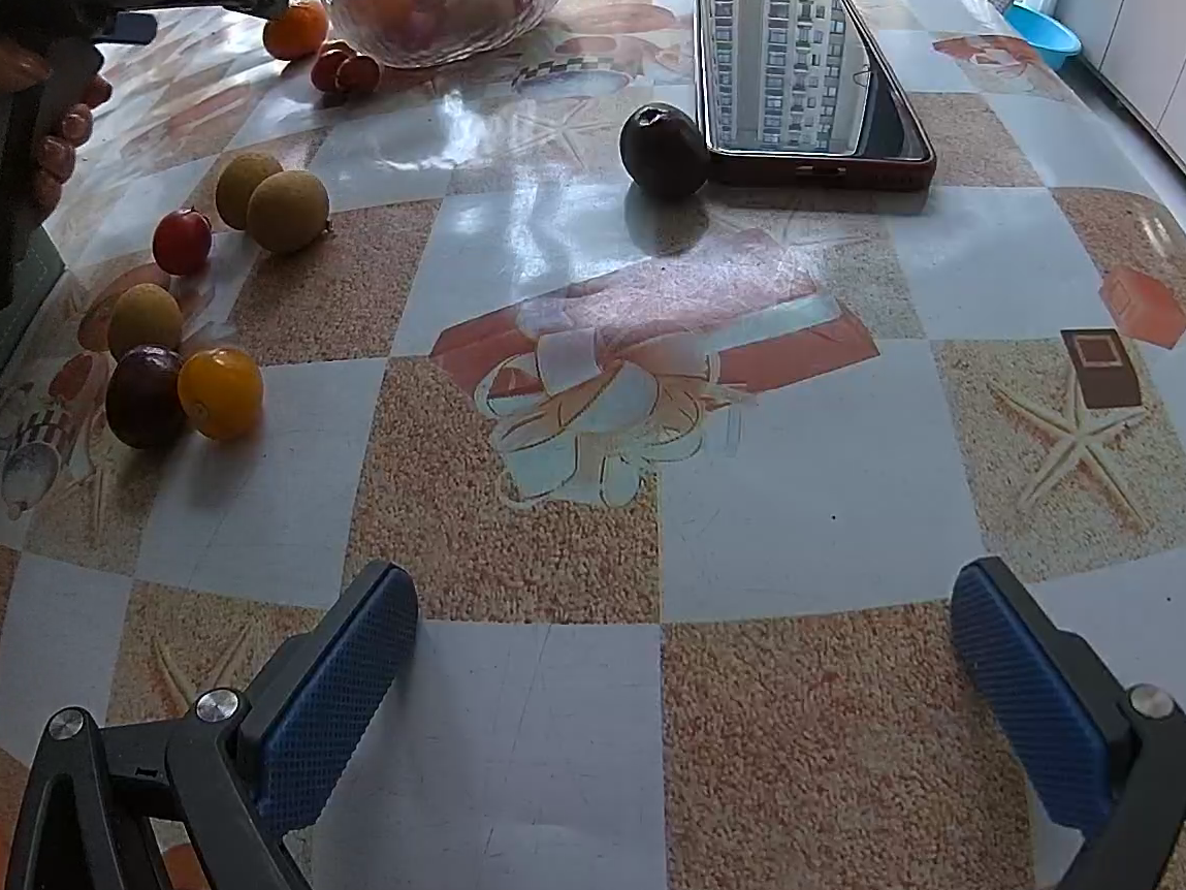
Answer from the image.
Input: If tape were laid horizontally from the left edge of the picture, which would it reach only using more tape, the orange located at (296, 28) or the dark plum located at (663, 151)?
Output: the dark plum
Input: If you pull the phone located at (805, 70) toward the centre of the photo, on which side of it are you, right or left?
Output: left
Input: Is a right pan the correct fix for the orange located at (296, 28) being off-centre?
Output: no
Input: On which side should I place a label so it stays clear of the phone located at (805, 70), left or right?
Output: left
